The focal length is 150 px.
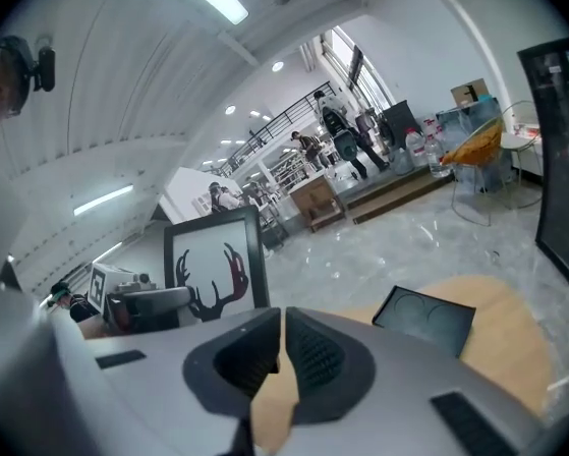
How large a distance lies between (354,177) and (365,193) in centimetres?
43.7

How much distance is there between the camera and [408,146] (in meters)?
1.653

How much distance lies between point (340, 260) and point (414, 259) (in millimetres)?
711

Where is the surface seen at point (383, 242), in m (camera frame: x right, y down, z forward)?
(0.953, 0.140, 1.329)

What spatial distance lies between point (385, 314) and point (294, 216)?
246.4 centimetres

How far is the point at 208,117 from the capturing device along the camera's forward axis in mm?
2183

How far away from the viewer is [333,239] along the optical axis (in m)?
1.935

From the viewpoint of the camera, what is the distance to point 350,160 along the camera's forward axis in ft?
7.070

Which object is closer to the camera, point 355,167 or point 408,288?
point 408,288

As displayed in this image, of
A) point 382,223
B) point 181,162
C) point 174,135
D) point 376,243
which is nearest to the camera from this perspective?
point 376,243

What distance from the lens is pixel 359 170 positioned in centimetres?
229.7

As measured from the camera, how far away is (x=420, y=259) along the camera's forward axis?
91.6 centimetres

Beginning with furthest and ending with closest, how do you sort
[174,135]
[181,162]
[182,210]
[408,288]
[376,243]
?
1. [182,210]
2. [181,162]
3. [174,135]
4. [376,243]
5. [408,288]

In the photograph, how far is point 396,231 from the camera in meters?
1.332

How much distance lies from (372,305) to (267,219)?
247.9cm

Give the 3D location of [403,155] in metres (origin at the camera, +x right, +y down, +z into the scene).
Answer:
(1.672, -1.029, 1.723)

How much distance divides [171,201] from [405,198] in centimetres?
465.0

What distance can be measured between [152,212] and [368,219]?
5306mm

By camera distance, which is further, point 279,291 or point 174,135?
point 174,135

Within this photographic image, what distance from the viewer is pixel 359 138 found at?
2.053 metres

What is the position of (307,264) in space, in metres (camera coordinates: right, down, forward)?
(0.284, 0.436, 1.805)

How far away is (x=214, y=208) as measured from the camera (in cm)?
224.9
